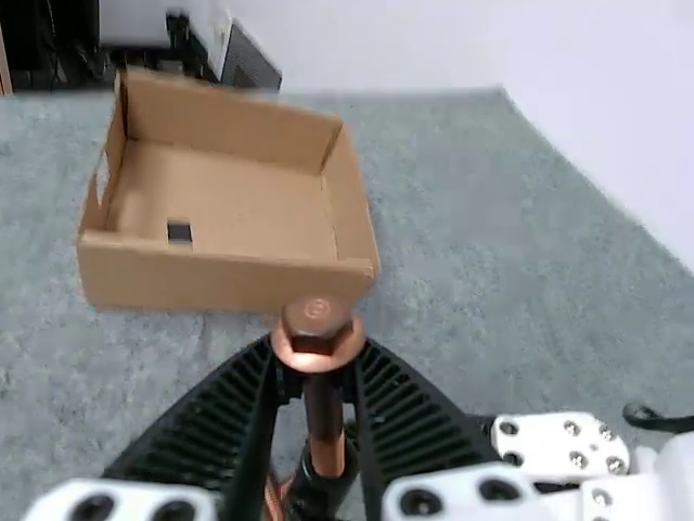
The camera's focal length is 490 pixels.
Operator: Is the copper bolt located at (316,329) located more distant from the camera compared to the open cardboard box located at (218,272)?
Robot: no
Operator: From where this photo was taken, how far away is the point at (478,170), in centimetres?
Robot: 58 centimetres
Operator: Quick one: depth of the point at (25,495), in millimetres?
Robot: 261 millimetres
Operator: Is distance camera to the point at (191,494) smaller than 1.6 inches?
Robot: no
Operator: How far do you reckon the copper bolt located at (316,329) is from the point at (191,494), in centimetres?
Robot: 4 centimetres
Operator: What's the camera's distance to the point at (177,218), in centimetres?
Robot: 39 centimetres
